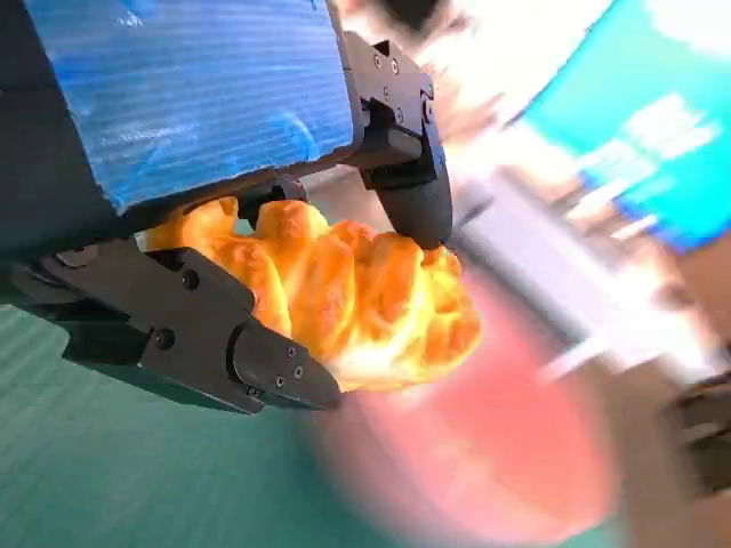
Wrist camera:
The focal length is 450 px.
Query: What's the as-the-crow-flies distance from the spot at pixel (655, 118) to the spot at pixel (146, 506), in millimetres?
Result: 1264 millimetres
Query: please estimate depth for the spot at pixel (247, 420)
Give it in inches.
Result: 10.1 inches
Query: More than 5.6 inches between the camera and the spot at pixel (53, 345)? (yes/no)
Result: yes
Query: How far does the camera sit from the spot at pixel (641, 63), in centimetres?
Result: 100.6 centimetres
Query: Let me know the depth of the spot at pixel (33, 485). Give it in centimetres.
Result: 17.8 centimetres
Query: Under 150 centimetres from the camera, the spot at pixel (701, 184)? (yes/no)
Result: yes
